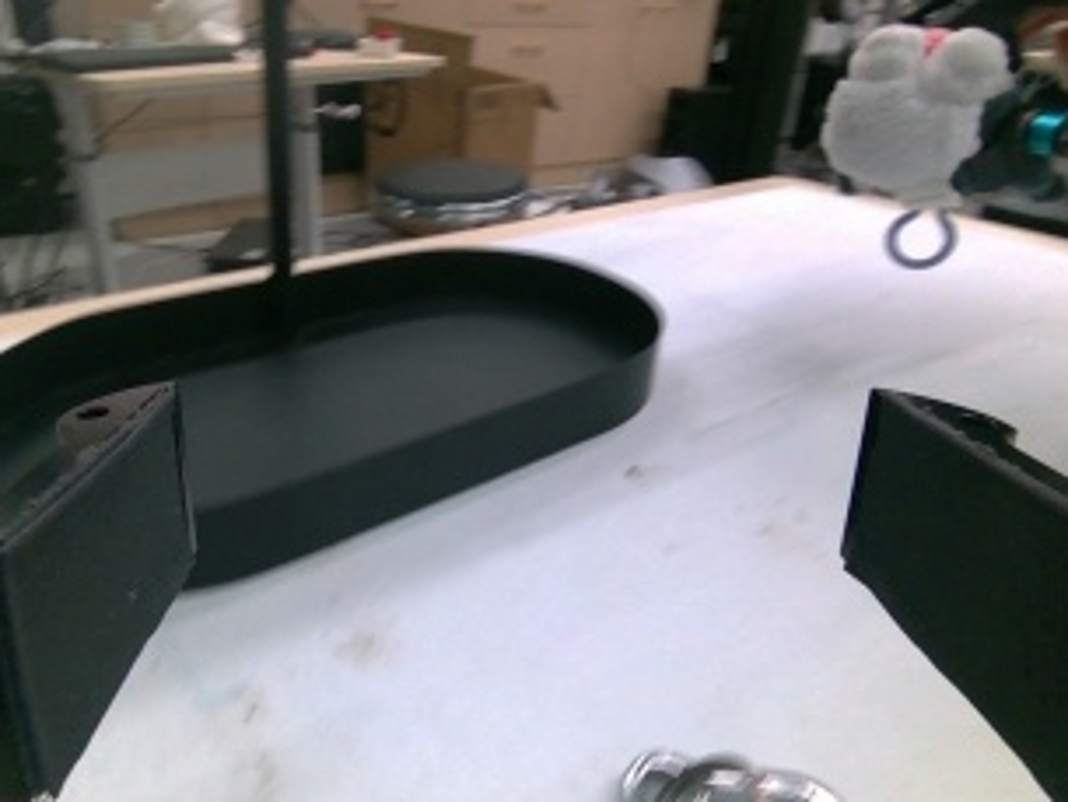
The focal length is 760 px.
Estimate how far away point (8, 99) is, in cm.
234.3
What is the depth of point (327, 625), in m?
0.216
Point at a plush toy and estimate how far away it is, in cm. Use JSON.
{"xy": [908, 110], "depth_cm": 26.3}
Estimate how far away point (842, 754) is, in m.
0.183
